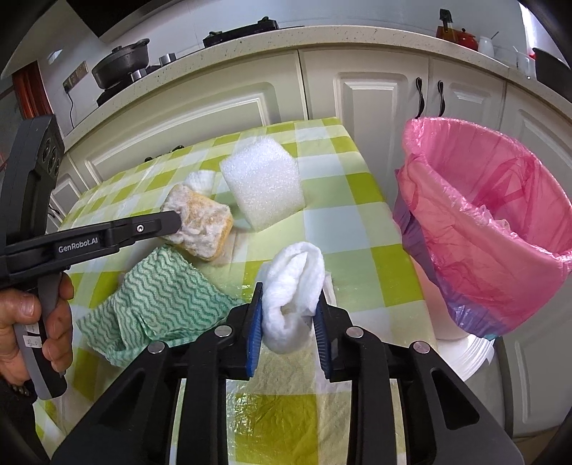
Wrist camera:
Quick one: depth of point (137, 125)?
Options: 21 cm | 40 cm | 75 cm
40 cm
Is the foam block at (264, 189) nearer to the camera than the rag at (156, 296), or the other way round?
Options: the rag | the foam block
the rag
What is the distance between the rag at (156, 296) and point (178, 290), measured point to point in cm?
2 cm
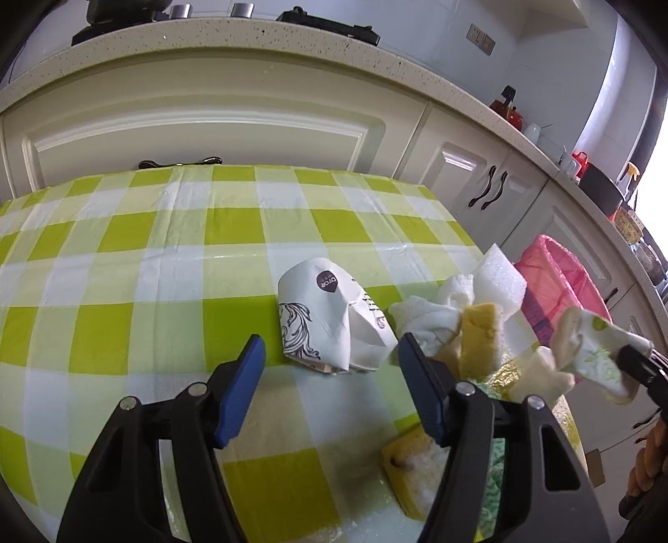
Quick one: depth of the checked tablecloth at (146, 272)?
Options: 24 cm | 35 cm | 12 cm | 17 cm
17 cm
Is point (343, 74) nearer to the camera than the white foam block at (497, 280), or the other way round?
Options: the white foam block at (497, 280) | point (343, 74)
the white foam block at (497, 280)
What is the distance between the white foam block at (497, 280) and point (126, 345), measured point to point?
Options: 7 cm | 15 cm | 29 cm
29 cm
